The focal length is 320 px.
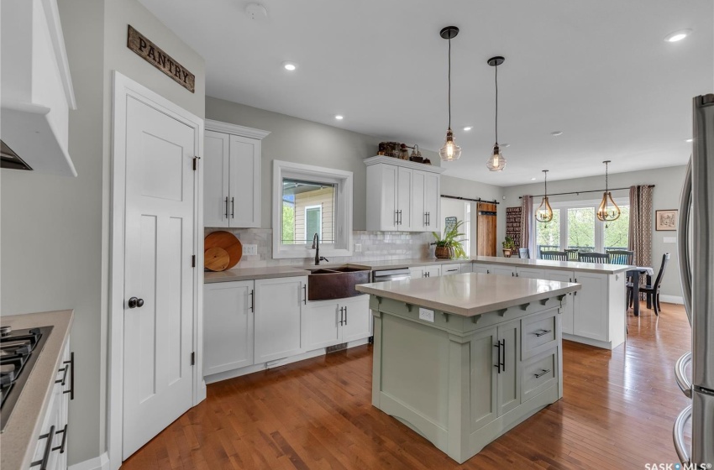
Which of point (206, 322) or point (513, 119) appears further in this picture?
point (513, 119)

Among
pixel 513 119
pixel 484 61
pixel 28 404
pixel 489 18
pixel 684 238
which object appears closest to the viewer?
pixel 28 404

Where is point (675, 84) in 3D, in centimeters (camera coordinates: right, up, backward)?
(291, 138, -295)

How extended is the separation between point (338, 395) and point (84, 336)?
5.75 feet

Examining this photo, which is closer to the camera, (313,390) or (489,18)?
(489,18)

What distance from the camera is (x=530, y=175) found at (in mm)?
7395

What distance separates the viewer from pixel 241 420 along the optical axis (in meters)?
2.25

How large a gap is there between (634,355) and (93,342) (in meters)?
4.81

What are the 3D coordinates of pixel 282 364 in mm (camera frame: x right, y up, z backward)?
(-745, -1300, -3234)

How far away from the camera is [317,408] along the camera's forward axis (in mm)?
2412

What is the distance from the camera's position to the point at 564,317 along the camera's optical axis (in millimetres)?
4066

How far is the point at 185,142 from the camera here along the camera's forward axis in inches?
91.3

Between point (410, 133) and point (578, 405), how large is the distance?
360 centimetres

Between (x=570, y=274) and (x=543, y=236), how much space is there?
496 centimetres

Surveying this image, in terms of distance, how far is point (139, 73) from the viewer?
6.39 ft

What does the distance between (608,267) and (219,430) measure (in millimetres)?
4424

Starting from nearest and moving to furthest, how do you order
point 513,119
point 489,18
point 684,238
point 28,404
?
point 28,404 < point 684,238 < point 489,18 < point 513,119

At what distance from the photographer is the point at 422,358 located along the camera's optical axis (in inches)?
80.5

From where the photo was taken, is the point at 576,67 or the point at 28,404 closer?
the point at 28,404

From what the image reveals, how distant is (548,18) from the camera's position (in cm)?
210

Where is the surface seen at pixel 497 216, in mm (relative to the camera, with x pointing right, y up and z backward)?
(3841, 516, -8812)

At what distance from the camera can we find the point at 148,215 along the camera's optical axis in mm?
2002

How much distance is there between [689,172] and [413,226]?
3921 mm
